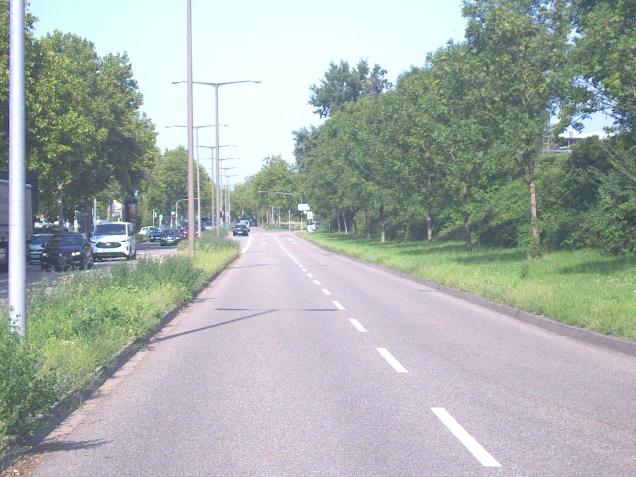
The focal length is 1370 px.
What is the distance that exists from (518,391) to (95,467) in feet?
19.7

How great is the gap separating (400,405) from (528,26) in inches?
1244

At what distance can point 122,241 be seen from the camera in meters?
67.6

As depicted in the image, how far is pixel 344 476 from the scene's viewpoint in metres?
8.93

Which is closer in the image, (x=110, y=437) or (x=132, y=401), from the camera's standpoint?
(x=110, y=437)

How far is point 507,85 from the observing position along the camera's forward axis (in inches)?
1701

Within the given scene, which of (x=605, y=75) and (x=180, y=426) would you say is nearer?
(x=180, y=426)

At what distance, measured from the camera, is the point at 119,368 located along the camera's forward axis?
13.7 m

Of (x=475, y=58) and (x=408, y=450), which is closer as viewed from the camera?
(x=408, y=450)

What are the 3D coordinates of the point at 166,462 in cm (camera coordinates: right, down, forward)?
(-105, 154, 950)

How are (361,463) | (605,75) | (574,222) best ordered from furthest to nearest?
1. (574,222)
2. (605,75)
3. (361,463)

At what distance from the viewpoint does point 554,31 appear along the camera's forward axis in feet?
146

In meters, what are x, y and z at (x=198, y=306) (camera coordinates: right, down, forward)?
(-2.31, 1.30, 26.55)

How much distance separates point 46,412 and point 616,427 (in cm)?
495

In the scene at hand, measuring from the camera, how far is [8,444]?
8.62 m

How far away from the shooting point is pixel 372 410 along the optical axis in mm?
12316

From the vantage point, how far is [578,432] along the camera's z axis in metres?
11.2

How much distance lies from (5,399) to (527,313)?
1732 centimetres

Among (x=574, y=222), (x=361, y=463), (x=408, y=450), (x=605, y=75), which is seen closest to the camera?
(x=361, y=463)

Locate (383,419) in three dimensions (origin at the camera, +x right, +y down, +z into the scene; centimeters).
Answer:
(56, 154, 1174)

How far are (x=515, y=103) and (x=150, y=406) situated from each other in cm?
3597

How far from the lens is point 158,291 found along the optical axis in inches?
1008

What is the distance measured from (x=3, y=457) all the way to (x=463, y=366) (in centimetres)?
958
